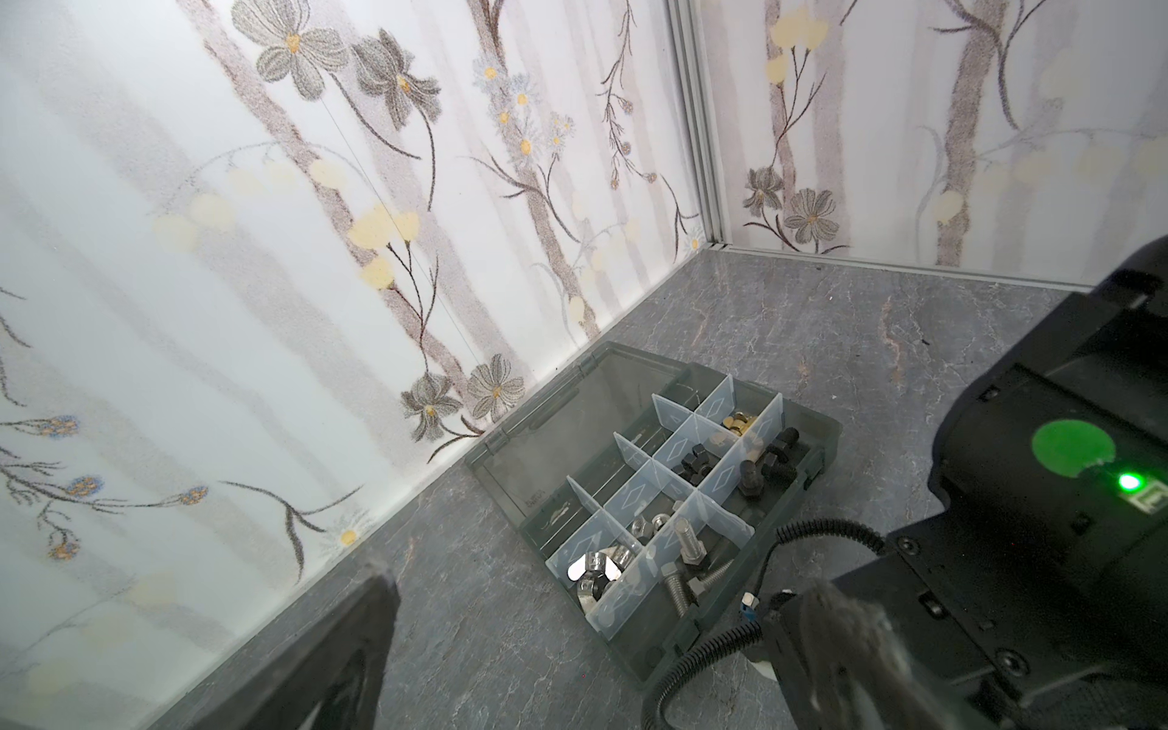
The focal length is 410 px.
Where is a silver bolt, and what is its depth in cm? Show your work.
Location: (691, 545)
Endpoints: (686, 518), (696, 564)
Apparent size = sqrt((696 - 686)^2 + (564 - 518)^2) = 47 px
Actual size: about 4.3 cm
Depth = focal length * actual size / apparent size = 410 * 4.3 / 47 = 37.5 cm
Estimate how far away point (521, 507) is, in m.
0.515
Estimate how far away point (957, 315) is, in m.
0.529
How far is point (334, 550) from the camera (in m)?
0.585
